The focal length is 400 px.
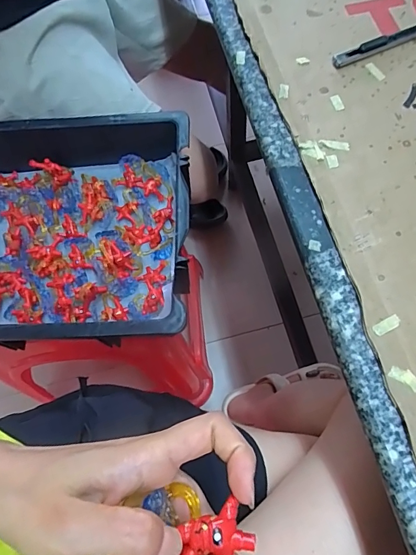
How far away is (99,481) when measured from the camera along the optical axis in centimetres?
18.1

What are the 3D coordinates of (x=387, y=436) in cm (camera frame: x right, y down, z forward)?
(11.0, 9.7, 24.0)

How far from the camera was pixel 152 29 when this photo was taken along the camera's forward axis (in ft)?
2.639

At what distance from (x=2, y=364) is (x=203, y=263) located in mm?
608

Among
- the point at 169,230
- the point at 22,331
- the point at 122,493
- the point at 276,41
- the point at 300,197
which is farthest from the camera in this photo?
the point at 169,230

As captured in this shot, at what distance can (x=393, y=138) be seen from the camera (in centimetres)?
31.9

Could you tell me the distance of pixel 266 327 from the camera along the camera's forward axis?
102.2 cm

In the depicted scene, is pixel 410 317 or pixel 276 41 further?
pixel 276 41

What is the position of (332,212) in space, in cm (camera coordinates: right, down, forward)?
(9.2, -4.8, 29.6)

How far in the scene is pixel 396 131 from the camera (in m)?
0.321

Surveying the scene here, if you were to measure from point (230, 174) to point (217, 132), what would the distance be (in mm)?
172

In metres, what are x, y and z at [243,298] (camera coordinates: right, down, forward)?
(0.095, 0.055, 1.065)

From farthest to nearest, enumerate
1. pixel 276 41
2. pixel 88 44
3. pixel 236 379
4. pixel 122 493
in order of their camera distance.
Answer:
pixel 236 379 > pixel 88 44 > pixel 276 41 > pixel 122 493

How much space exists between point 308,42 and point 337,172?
0.143 metres

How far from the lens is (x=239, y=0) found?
15.55 inches

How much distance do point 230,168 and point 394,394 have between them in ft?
3.111

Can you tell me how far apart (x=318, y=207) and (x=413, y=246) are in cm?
7.3

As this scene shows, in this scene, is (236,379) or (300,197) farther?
(236,379)

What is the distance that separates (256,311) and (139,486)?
869 mm

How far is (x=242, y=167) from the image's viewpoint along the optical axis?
110.6cm

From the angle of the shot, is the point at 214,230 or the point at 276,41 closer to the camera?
the point at 276,41

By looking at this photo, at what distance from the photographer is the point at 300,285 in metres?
1.057

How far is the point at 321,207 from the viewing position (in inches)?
12.00
